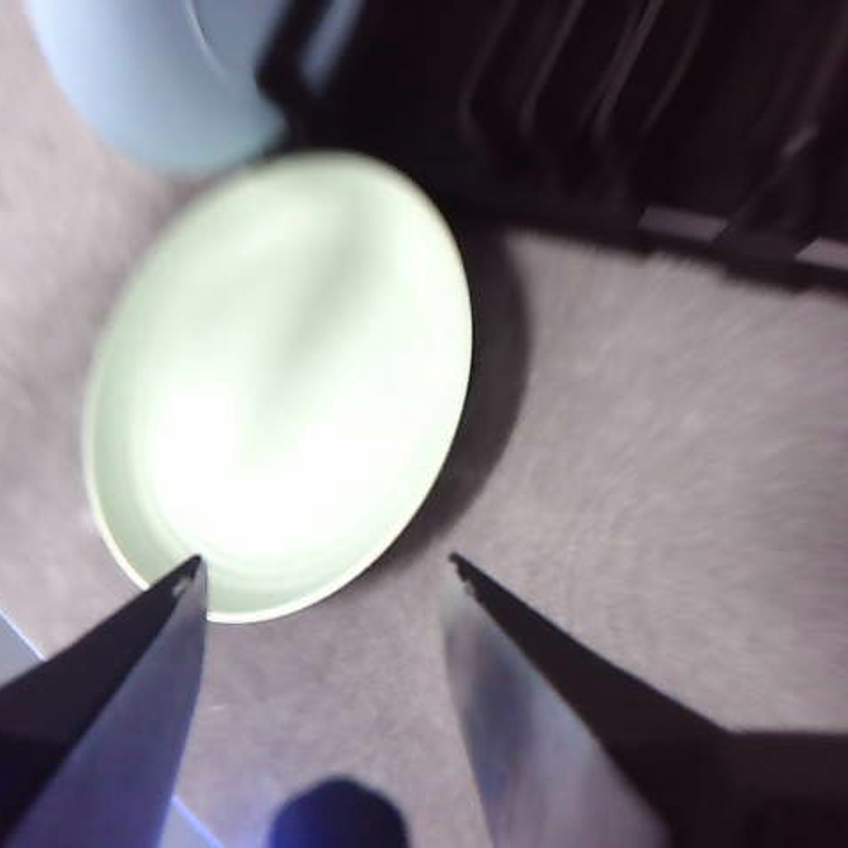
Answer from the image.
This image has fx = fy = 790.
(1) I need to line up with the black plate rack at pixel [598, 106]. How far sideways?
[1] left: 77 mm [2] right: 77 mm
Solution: 2
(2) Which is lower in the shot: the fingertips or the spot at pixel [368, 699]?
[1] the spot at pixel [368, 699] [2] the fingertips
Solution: 1
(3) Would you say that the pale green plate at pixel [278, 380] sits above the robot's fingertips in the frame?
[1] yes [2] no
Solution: 1
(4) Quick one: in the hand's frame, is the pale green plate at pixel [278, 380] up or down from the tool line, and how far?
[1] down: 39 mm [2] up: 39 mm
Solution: 1
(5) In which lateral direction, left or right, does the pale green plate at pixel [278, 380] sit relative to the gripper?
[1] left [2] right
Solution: 1
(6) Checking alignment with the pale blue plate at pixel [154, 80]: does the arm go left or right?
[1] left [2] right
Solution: 1
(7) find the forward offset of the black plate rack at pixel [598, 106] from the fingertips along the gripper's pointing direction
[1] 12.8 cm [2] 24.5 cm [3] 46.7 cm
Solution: 1
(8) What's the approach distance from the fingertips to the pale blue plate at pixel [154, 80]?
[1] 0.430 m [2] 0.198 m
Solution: 2
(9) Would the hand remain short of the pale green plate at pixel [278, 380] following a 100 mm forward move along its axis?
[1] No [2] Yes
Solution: 2
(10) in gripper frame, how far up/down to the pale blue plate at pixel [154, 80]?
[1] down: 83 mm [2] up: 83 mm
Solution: 2
